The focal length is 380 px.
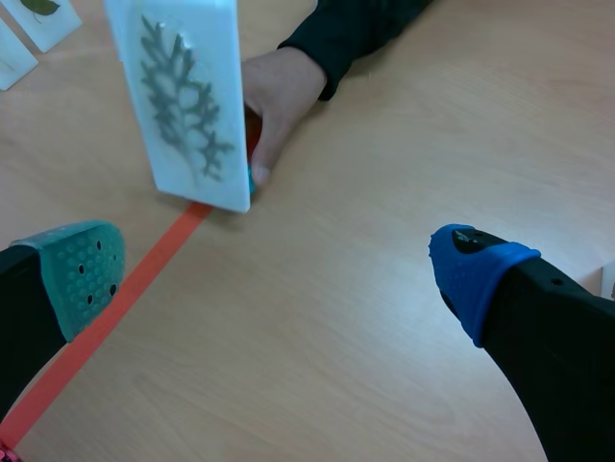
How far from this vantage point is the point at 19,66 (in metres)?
0.410

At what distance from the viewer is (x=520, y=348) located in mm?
80

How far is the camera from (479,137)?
13.96 inches

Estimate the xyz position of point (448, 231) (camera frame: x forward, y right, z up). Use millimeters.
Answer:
(102, 36, -1)

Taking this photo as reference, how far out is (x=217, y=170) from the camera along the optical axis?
0.288 metres

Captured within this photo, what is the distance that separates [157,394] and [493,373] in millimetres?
243

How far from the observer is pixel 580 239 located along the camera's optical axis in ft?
0.998

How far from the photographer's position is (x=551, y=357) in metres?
0.070

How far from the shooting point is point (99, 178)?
0.356m

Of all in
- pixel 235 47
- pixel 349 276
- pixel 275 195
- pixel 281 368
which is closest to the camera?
pixel 235 47

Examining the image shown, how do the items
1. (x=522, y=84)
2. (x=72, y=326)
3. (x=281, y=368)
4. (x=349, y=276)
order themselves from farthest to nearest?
(x=522, y=84) > (x=349, y=276) > (x=281, y=368) > (x=72, y=326)

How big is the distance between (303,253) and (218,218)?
82 millimetres

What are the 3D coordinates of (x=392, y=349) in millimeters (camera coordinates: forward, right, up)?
(277, 58, -89)

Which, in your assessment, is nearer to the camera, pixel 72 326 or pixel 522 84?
pixel 72 326

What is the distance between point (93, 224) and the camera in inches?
3.88

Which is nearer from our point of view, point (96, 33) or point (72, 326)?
point (72, 326)

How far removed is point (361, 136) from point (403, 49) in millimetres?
129

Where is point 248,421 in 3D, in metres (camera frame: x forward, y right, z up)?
(0.261, -0.046, -0.134)

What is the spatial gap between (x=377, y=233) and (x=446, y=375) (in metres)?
0.121

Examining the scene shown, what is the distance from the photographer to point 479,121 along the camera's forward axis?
362 mm

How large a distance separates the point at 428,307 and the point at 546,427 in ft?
0.725

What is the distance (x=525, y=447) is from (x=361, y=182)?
0.757ft

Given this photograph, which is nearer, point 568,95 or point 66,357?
point 66,357
